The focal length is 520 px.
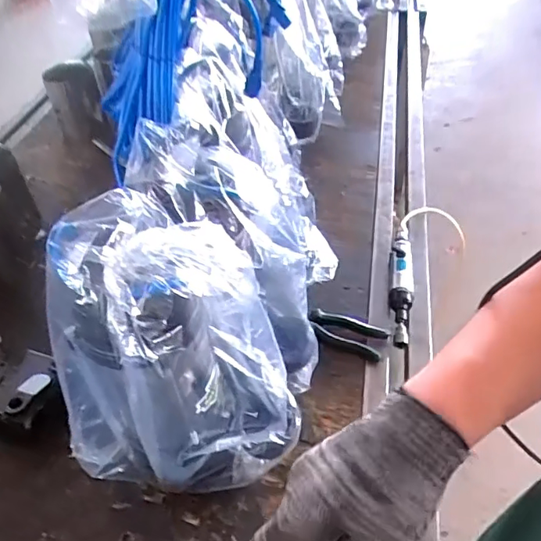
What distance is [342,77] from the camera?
1.533m

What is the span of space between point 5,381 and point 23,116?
35.08 inches

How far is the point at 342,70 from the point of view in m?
1.538

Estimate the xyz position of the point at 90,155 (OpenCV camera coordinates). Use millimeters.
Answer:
(-473, -303, 1370)

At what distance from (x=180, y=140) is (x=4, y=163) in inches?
24.87

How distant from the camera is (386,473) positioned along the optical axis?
0.323 meters

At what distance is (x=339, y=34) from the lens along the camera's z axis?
5.396ft

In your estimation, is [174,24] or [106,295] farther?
[174,24]

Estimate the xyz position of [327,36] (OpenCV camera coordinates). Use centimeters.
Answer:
(16.9, -69.0, 153.9)

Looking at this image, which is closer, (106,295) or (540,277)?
(540,277)

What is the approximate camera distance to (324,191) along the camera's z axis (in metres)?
1.132

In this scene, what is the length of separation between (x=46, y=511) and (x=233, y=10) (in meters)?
0.887

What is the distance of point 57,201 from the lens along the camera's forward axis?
1203mm

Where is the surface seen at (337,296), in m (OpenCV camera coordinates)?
(0.117, 0.046, 0.911)

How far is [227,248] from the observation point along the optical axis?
491 millimetres

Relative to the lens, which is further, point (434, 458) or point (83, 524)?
point (83, 524)

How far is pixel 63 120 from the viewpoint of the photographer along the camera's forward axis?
1347 millimetres

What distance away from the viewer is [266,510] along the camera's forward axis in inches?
25.85

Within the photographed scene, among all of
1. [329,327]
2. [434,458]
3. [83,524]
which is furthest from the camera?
[329,327]

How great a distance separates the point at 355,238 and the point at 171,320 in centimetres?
63.4

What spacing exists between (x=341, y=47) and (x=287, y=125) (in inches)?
26.44

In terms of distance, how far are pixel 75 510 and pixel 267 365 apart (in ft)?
1.040

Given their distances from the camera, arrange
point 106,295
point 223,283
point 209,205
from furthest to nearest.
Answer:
point 209,205 > point 223,283 > point 106,295
